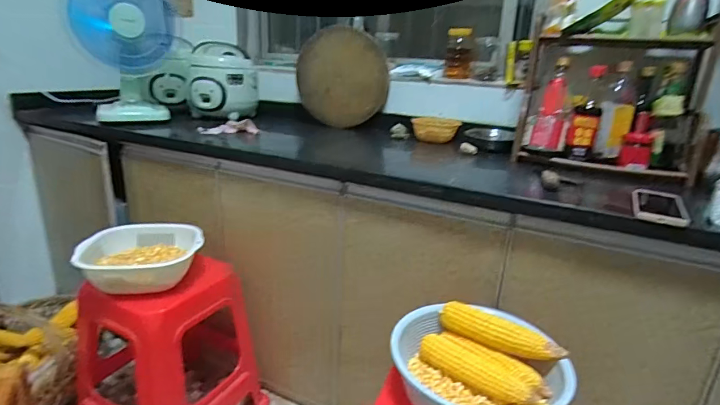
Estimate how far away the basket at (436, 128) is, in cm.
135.8
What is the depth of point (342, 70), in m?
1.46
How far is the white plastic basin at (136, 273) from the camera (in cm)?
104.7
